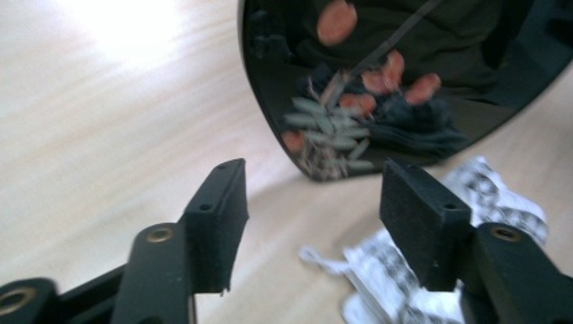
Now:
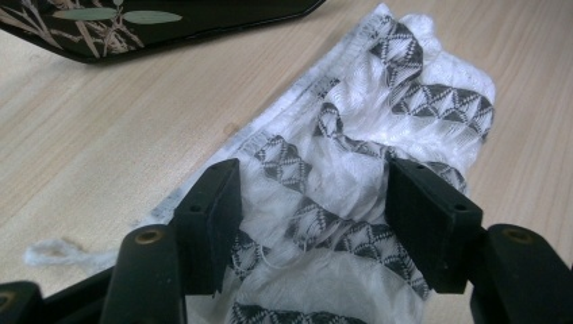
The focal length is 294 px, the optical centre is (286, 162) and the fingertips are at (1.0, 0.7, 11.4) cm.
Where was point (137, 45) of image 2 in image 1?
[344, 175]
